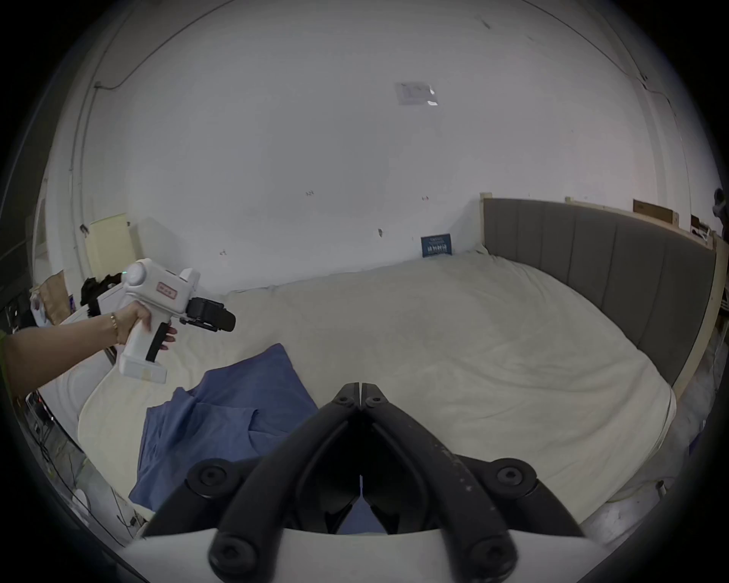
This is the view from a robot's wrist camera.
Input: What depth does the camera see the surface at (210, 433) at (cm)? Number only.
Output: 30.3
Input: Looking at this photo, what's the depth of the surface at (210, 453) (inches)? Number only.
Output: 10.2
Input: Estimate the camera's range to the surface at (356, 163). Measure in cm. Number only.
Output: 99.5
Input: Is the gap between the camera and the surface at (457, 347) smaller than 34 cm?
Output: no
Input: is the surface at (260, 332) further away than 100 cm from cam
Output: no
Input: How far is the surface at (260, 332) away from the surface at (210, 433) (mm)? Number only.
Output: 398
